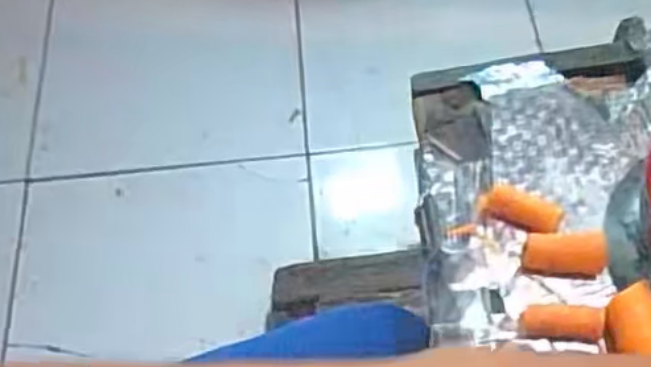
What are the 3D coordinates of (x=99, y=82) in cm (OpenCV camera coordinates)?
(-45.4, -20.9, 167.9)

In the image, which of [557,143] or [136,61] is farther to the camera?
[136,61]

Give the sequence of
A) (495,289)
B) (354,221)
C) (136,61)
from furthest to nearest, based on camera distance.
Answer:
1. (136,61)
2. (354,221)
3. (495,289)

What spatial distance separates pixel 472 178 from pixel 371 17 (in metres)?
0.965

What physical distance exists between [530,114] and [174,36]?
1.211 metres

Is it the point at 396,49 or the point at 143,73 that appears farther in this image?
the point at 143,73

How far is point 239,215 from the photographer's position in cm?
116.6

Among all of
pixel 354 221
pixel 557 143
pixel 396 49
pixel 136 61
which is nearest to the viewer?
pixel 557 143

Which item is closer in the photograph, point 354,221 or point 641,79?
point 641,79

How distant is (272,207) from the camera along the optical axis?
117.2 cm

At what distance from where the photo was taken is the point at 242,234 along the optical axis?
1.147m

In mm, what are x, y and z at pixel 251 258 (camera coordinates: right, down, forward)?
(-101, 107, 1136)

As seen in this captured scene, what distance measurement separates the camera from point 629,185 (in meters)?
0.436

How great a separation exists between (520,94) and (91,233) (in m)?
0.882

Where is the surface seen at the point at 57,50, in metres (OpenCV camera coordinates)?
(-0.528, -0.268, 1.653)

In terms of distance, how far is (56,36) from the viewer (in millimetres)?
1628

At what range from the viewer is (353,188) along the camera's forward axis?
1232 millimetres

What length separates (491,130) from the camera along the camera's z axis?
464 millimetres

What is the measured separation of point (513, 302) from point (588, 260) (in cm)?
4.8

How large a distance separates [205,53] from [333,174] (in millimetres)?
487

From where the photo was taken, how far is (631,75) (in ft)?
1.574

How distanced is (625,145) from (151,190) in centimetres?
88.0

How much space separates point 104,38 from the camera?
5.288 ft
